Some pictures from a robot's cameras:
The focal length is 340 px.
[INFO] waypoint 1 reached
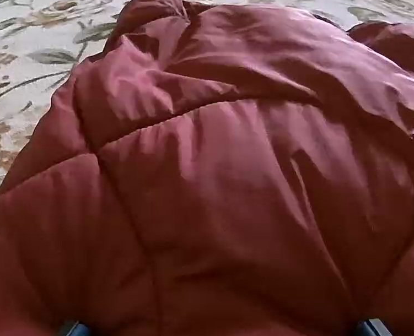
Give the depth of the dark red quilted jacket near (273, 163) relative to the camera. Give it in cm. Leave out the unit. 11.4
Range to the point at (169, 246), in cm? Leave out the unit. 10.5
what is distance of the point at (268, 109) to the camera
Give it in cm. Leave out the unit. 13.0
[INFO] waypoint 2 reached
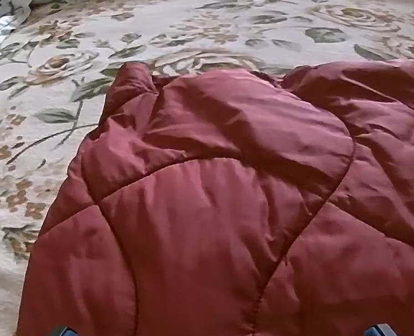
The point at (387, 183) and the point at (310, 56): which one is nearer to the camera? point at (387, 183)
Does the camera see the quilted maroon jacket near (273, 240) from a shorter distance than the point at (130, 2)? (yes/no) Yes
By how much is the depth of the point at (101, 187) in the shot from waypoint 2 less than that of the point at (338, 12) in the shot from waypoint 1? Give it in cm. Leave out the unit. 23.1
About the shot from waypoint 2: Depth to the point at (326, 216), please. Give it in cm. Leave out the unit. 18.0
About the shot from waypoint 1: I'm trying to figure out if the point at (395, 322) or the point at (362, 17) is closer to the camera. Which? point at (395, 322)
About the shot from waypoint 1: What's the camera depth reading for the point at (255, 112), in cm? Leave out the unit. 12.9
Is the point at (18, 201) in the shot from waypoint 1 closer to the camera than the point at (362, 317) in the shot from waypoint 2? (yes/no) Yes
